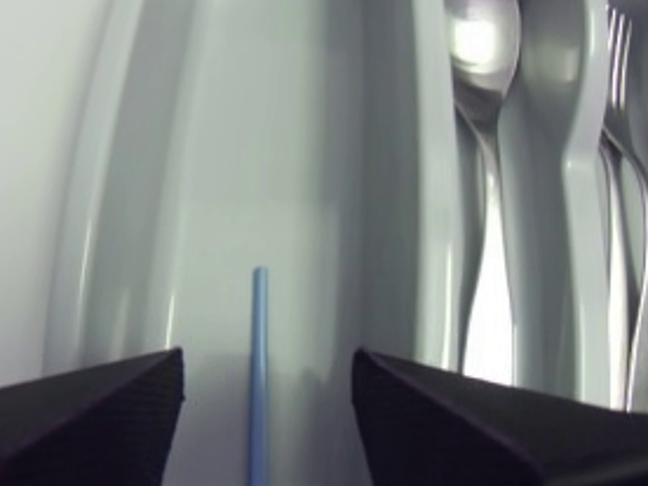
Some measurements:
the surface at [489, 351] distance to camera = 16.9 cm.
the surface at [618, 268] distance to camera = 18.0 cm.
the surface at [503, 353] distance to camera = 17.0 cm.
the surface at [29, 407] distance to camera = 6.9 cm.
